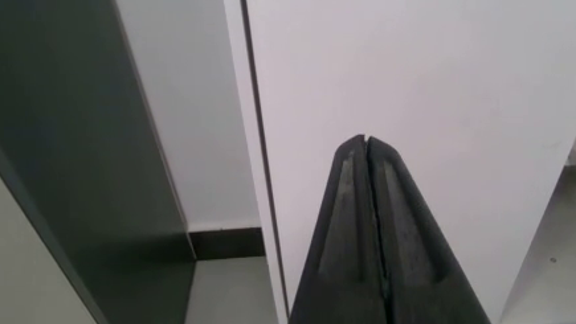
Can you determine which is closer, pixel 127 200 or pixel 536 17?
pixel 536 17

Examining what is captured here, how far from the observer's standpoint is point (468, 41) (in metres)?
0.263

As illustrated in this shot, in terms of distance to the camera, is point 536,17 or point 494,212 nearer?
point 536,17

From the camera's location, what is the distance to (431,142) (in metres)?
0.312

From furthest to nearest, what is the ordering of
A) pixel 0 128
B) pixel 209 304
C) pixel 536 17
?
pixel 209 304, pixel 0 128, pixel 536 17

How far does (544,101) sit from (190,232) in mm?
583

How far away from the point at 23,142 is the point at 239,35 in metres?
0.189

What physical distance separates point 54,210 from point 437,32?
1.048 ft

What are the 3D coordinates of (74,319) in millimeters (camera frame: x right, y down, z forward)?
(-202, 151, 438)

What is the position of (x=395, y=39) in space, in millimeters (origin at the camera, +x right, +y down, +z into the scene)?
(65, -74, 260)

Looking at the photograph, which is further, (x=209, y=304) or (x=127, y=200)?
(x=209, y=304)

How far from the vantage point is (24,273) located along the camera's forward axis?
0.390 meters

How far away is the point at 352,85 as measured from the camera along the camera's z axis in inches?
10.98

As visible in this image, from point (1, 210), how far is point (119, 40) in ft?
0.808

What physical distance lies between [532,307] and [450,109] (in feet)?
1.176

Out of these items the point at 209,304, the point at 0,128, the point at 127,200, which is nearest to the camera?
the point at 0,128

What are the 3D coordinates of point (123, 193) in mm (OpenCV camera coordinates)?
(-180, 35, 505)

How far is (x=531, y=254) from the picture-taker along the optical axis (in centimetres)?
55.9

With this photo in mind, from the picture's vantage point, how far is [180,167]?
2.166 ft

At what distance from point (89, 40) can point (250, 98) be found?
244 mm

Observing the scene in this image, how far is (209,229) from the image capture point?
0.739 meters

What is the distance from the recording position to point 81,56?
0.428 meters

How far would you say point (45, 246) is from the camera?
369 millimetres
